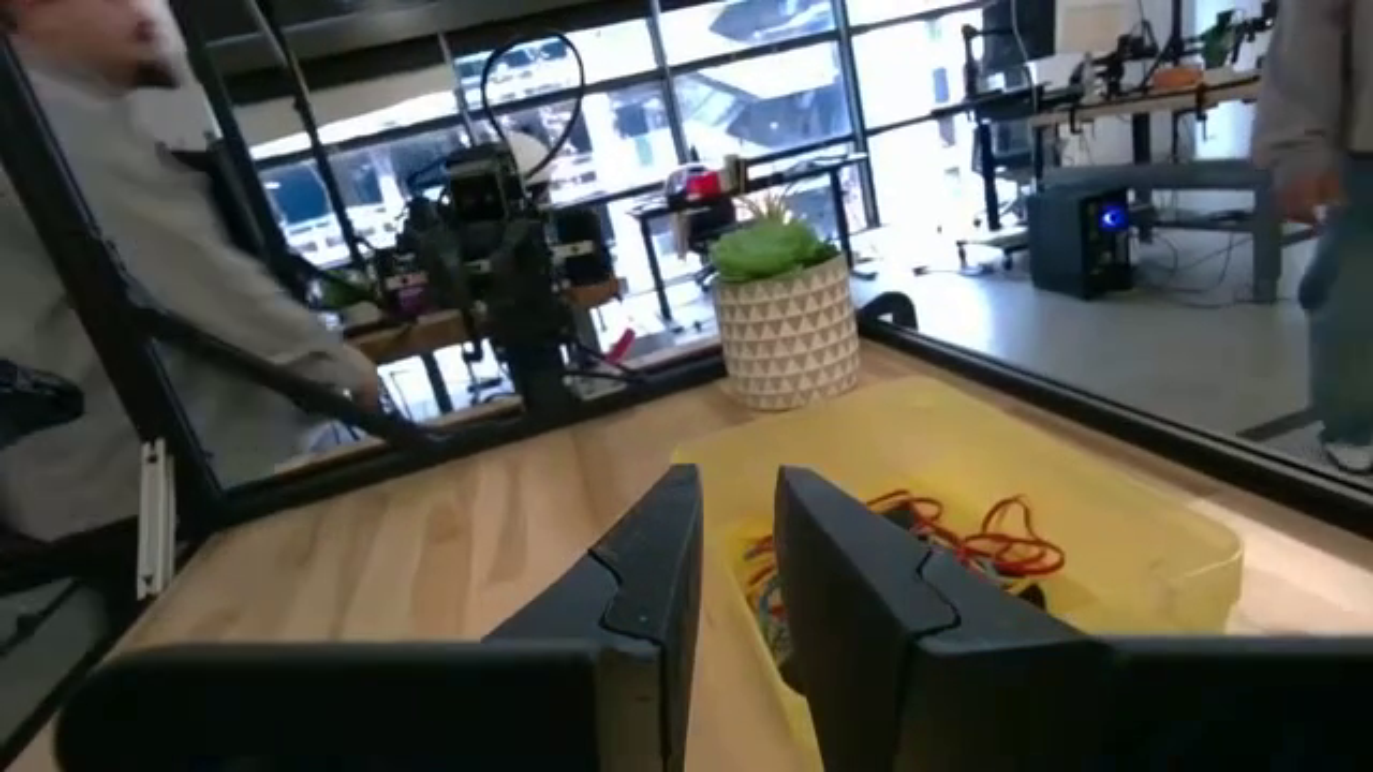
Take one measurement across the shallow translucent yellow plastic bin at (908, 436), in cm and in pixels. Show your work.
Physical size ≈ 29.7 cm
Edges: (674, 454), (1236, 539)
Size in pixels = sqrt((1236 - 674)^2 + (539 - 454)^2) = 568 px
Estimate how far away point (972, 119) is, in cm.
430.3
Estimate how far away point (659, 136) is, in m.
4.338
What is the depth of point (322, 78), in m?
3.967
